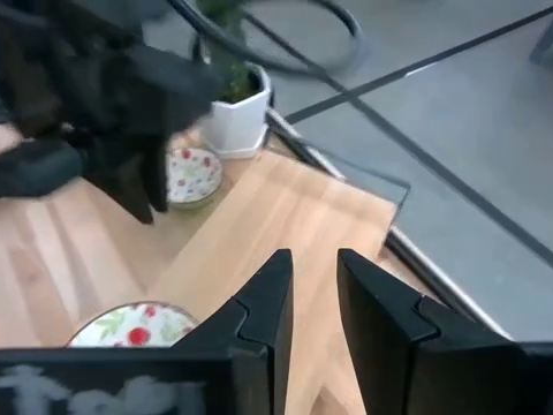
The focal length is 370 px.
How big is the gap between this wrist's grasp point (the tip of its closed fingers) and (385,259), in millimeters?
521

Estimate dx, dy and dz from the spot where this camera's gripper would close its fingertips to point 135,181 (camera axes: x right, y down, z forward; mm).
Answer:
(-125, -39, 190)

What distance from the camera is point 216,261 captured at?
1.382 feet

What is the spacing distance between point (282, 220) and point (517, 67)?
9.396 feet

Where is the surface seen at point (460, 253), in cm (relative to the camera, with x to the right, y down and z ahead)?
(81.6, 20.2, 163.2)

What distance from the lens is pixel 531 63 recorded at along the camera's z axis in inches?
101.31

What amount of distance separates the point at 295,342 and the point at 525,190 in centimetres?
196.4

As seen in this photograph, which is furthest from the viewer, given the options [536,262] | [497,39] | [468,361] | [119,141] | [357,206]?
[497,39]

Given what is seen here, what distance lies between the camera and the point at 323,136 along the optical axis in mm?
2053

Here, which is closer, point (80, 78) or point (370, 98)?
point (80, 78)

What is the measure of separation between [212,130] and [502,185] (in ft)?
5.821

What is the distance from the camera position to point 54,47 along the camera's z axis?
22.8 centimetres

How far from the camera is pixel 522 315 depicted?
1464mm

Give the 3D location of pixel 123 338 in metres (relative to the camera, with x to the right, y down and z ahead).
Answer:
(-0.116, 0.099, 0.287)

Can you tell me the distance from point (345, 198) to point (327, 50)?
2380 millimetres

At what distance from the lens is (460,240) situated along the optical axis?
1674 millimetres

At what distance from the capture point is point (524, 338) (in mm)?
1406

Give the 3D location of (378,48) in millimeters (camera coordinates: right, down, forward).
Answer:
(724, -1124, 2620)

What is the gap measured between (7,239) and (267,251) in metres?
0.434

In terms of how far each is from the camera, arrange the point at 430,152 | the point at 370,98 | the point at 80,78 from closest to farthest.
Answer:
the point at 80,78 → the point at 430,152 → the point at 370,98

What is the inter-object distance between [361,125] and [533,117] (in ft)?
3.614

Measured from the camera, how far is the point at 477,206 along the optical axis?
179.2cm

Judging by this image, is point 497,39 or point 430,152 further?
point 497,39

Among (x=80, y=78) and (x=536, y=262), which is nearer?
(x=80, y=78)

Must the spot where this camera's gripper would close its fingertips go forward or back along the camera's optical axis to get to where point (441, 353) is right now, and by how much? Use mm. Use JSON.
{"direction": "back", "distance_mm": 57}

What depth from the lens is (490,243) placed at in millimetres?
1665

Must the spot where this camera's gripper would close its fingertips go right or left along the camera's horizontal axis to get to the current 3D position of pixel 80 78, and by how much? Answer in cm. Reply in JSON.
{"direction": "left", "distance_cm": 13.6}
